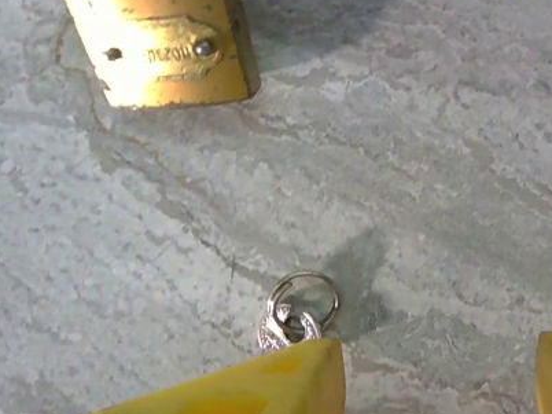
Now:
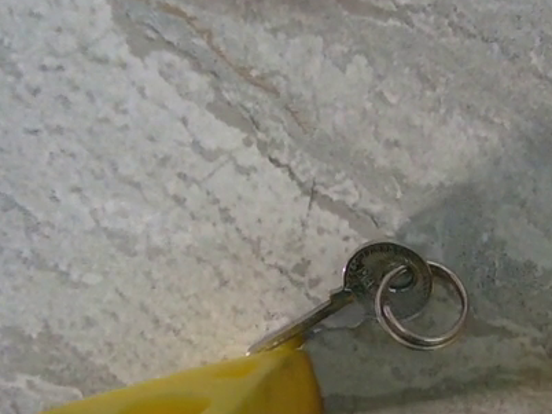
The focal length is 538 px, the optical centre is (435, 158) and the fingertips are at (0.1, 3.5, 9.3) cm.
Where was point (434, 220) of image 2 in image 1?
[325, 282]
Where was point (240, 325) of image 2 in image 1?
[184, 369]
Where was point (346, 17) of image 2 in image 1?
[252, 136]
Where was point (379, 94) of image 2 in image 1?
[278, 189]
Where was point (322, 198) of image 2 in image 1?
[240, 269]
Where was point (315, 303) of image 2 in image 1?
[239, 349]
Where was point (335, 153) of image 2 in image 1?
[249, 234]
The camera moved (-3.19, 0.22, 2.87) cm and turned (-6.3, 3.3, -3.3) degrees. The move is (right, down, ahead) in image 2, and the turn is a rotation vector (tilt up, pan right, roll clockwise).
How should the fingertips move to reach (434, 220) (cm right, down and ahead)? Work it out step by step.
Match in image 1: (325, 282)
Lens distortion: small
Without the rotation = (325, 282) rotated by (6.3, -3.3, 3.3) degrees = (289, 215)
Shift in x = 289 - 434 = -145 px
Pixels from centre = 289 - 435 = -146 px
Depth = (focal length · move right - pixels from centre · move ahead) / shift = (538 · (-3.19) - (-146) · 2.87) / (-145) = (-1716.22 - (-419.02)) / (-145) = -1297.2 / (-145) = 8.9 cm
Right of the camera = (x - centre x) · depth / focal length = (434 - 435) · 8.9 / 538 = 0.0 cm
Down from the camera = (y - centre y) · depth / focal length = (220 - 158) · 8.9 / 538 = 1.0 cm
Offset = (right, down, depth) - fingertips = (0.0, 1.0, 8.9) - (0.1, 3.5, 9.3) = (-0.1, -2.5, -0.4) cm
Between the fingers? no
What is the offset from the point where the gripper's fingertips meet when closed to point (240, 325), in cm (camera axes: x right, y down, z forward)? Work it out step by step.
Match in image 1: (184, 369)
Lens distortion: small
Without the rotation = (184, 369) rotated by (6.3, -3.3, 3.3) degrees = (145, 293)
Shift in x = 145 - 240 = -95 px
Pixels from centre = 145 - 435 = -290 px
Depth = (focal length · move right - pixels from centre · move ahead) / shift = (538 · (-3.19) - (-290) · 2.87) / (-95) = (-1716.22 - (-832.3)) / (-95) = -883.92 / (-95) = 9.3 cm
Right of the camera = (x - centre x) · depth / focal length = (240 - 435) · 9.3 / 538 = -3.4 cm
Down from the camera = (y - centre y) · depth / focal length = (325 - 158) · 9.3 / 538 = 2.9 cm
Offset = (right, down, depth) - fingertips = (-3.4, 2.9, 9.3) - (0.1, 3.5, 9.3) = (-3.5, -0.6, 0.0) cm
Between the fingers? maybe
